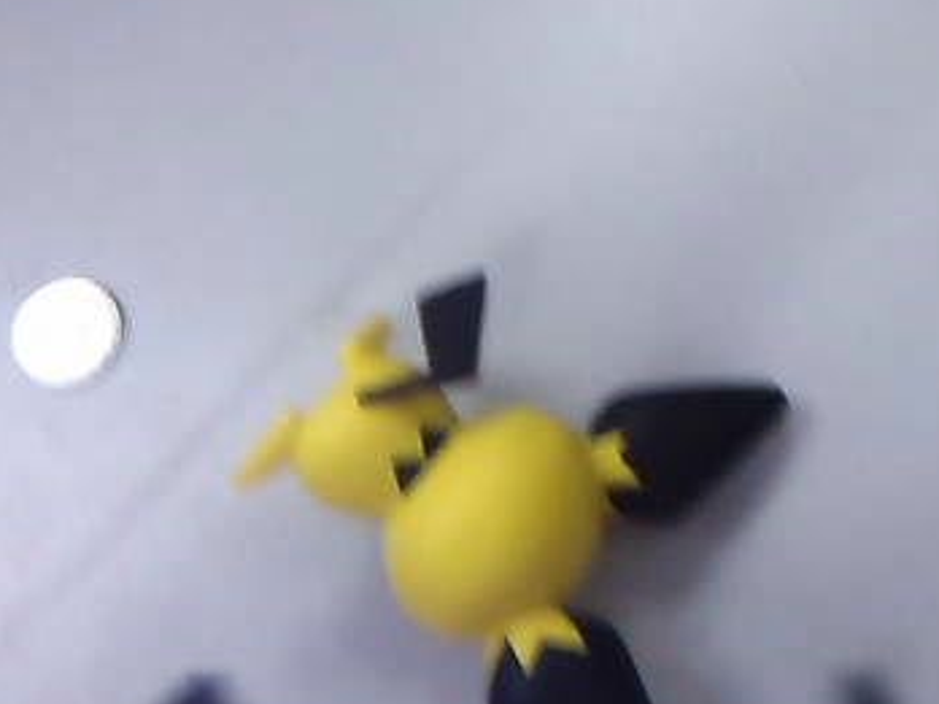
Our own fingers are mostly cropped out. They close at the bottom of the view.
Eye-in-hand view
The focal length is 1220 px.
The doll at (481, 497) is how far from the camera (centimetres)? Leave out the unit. 16.6
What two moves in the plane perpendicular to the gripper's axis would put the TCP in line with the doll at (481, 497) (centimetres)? left: 1.5, down: 3.8
